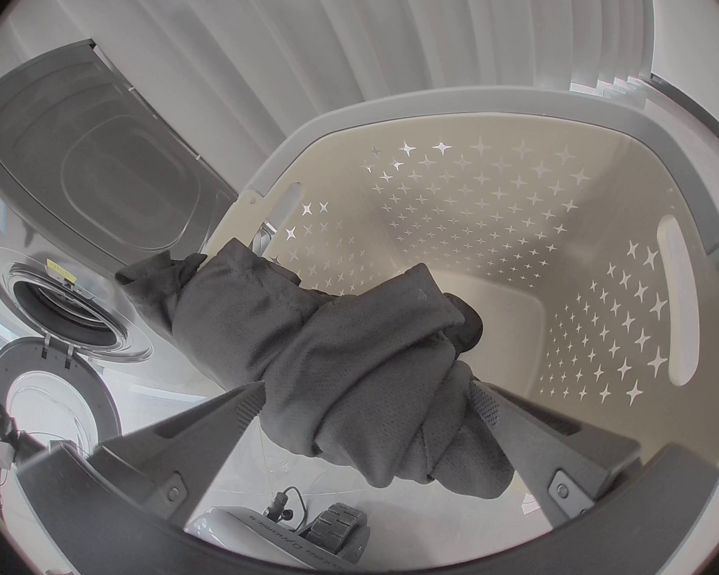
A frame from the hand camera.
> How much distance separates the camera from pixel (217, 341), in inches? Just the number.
4.7
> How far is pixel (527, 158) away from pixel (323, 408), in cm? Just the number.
25.5
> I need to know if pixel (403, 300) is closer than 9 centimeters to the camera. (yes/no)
no
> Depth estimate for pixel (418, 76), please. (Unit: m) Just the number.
0.421
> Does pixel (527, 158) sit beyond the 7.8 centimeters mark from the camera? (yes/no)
yes
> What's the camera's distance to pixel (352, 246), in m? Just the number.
0.355
